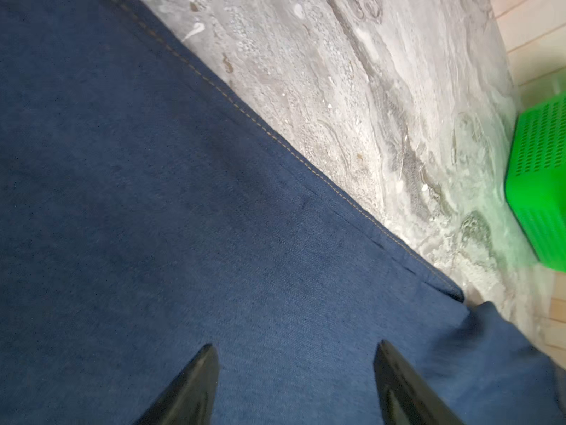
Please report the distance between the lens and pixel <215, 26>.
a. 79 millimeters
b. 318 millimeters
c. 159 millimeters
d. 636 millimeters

c

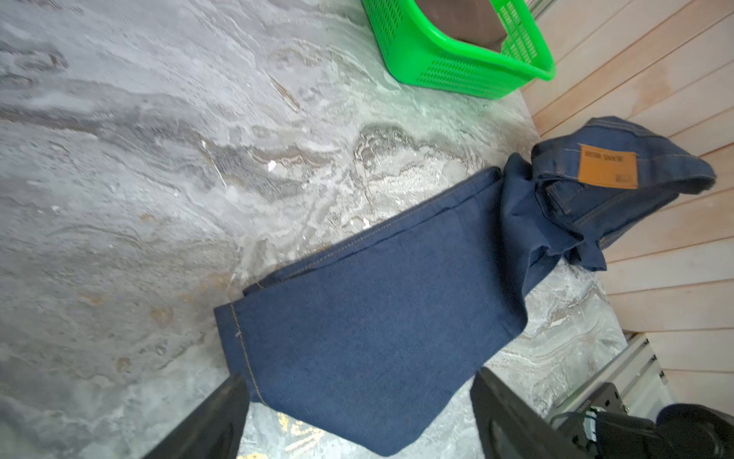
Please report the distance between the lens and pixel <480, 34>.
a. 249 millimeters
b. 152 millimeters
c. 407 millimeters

c

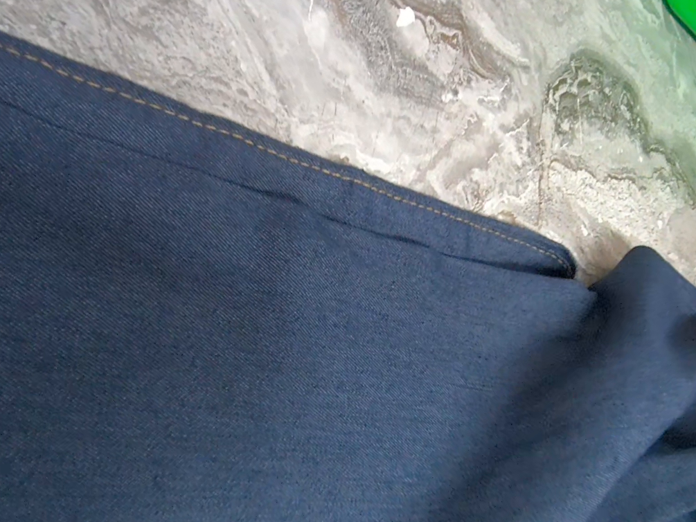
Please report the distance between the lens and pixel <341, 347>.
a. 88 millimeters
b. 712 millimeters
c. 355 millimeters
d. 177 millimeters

d

